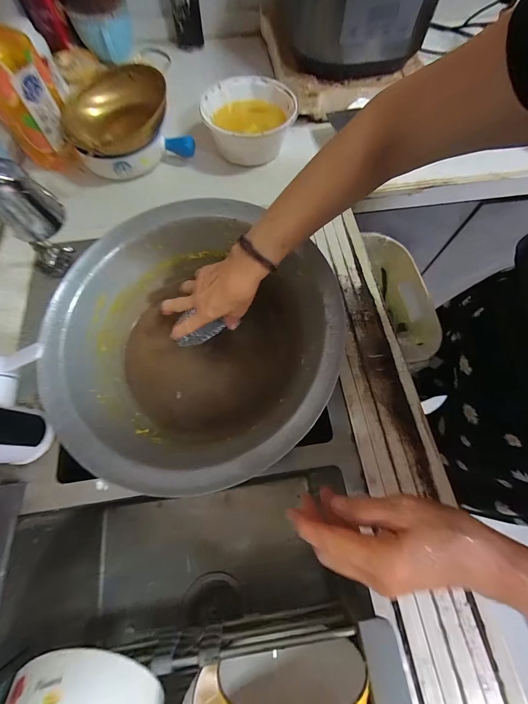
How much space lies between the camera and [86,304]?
17.27 inches

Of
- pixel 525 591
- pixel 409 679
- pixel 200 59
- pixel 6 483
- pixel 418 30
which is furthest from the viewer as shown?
pixel 200 59

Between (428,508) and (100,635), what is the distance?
52.1cm

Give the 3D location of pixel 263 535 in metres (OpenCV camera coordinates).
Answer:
(-0.002, 0.298, 0.566)

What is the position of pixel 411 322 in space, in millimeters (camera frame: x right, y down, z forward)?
(282, -67, 596)

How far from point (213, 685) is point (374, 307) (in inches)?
18.31

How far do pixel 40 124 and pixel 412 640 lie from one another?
83.1cm

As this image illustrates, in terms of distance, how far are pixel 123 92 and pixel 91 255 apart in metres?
0.319

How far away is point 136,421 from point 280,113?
575mm

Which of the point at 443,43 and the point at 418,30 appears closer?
the point at 418,30

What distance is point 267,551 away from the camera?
1.825ft

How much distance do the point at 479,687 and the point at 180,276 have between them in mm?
590

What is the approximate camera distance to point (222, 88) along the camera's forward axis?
0.493 meters

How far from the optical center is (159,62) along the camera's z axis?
0.478 meters

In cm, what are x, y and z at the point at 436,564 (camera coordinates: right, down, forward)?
(11.9, 14.3, 23.8)

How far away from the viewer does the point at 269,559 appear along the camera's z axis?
55.1cm

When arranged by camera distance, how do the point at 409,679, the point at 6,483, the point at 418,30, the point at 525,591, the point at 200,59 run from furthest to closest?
1. the point at 200,59
2. the point at 418,30
3. the point at 6,483
4. the point at 409,679
5. the point at 525,591

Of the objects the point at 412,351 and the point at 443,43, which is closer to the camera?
the point at 412,351

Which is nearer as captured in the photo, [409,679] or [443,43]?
[409,679]

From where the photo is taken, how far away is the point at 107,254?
1.420 ft

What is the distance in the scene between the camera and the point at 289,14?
0.598 m

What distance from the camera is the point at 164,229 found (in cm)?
45.5

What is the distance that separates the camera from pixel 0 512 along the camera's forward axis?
35.3 cm
